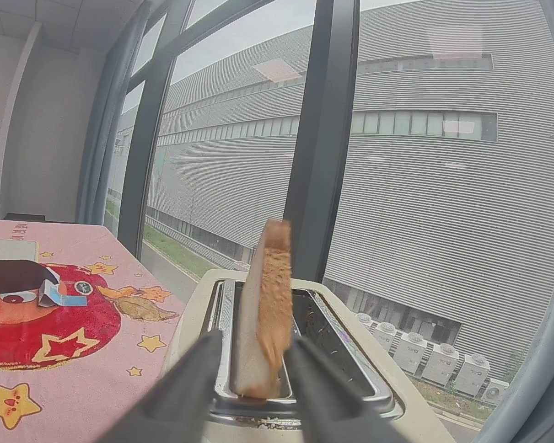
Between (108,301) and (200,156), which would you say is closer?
(108,301)

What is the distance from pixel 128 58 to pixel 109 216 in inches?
63.06

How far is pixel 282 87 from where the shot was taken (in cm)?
81.0

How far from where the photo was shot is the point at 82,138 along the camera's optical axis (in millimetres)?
2665

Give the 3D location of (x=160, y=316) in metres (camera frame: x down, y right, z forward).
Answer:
(0.168, -0.199, 0.369)

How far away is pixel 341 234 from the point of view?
0.646m

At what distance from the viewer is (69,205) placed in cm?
274.3

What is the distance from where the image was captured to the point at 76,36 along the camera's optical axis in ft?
6.786

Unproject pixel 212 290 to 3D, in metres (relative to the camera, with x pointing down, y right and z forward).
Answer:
(0.056, -0.051, 0.183)

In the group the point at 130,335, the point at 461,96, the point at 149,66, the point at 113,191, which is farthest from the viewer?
the point at 113,191

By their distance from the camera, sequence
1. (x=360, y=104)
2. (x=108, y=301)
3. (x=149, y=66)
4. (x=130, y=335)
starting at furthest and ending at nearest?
(x=149, y=66)
(x=360, y=104)
(x=108, y=301)
(x=130, y=335)

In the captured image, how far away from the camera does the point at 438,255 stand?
48.9cm

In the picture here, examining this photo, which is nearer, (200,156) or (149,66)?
(200,156)

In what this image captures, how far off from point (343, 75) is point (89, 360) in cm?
81.0

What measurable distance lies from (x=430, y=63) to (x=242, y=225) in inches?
31.80

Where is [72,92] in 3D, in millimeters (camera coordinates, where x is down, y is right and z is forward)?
(-1875, -2944, 2426)

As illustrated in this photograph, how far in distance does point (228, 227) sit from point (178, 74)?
4.043 feet

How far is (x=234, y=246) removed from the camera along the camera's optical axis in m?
0.941

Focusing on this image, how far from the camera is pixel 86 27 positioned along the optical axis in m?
1.941

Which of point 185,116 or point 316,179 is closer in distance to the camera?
point 316,179

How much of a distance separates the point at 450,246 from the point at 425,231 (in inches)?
2.66

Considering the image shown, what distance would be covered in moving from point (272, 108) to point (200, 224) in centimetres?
62.7

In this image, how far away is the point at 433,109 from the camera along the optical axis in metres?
0.489
